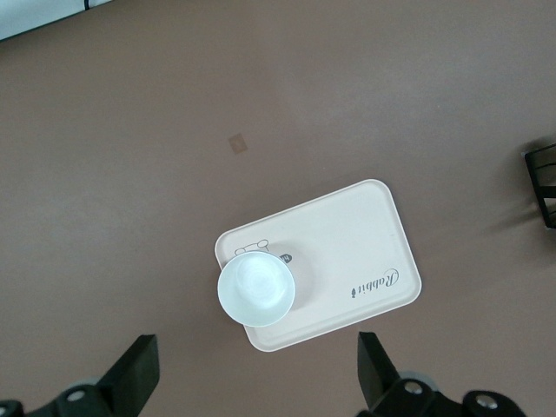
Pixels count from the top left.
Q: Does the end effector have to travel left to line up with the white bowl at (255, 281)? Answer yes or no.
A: Yes
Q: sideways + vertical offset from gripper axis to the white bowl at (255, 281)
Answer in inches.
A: 1.2 in to the left and 3.4 in down.
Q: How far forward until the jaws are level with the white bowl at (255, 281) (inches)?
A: 15.1 in.
